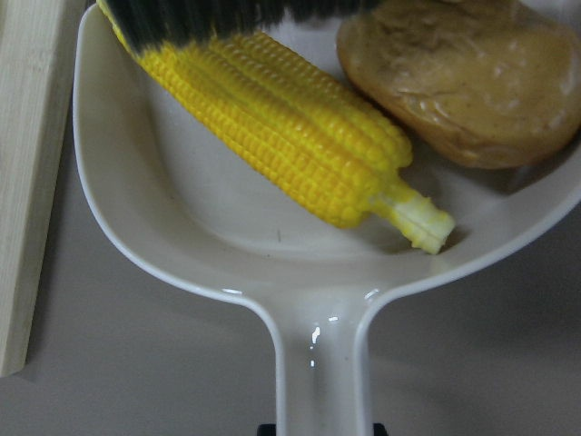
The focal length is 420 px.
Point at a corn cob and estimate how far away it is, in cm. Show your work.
Pixel: (303, 131)
Edges: (243, 158), (315, 66)
Apparent size = sqrt((315 - 243)^2 + (158 - 66)^2) = 117 px
Physical size: about 5.0 cm
Distance = focal length * physical size / apparent size = 420 * 5.0 / 117 = 17.9 cm
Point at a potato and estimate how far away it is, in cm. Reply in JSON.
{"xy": [478, 74], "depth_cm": 14.6}
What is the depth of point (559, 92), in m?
0.14
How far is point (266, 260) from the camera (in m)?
0.20
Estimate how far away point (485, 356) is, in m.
0.19
